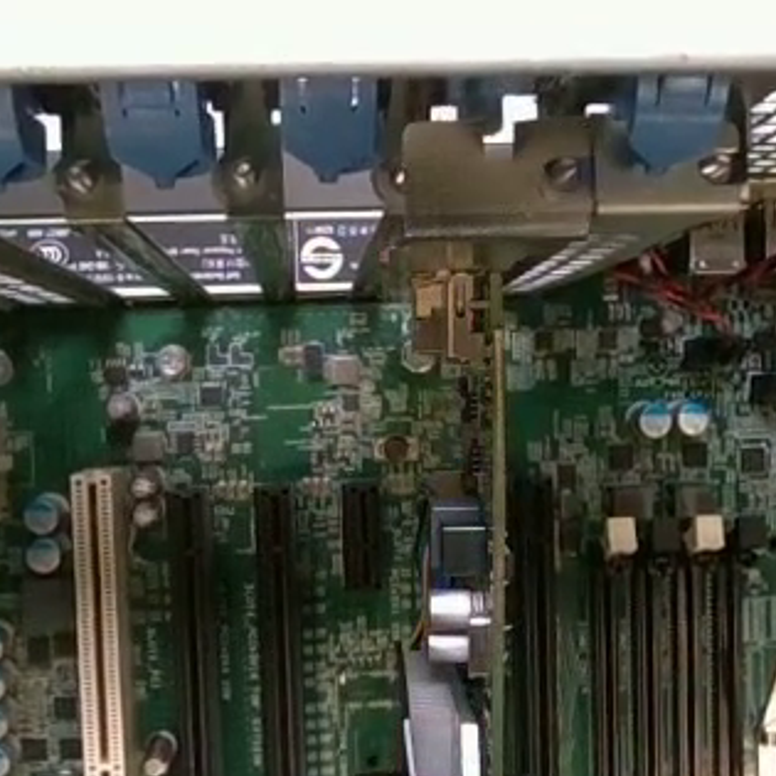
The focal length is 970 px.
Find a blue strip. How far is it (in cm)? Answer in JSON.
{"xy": [156, 121], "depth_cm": 10.7}
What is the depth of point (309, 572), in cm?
23.4
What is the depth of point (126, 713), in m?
0.225
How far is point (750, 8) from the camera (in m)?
0.083
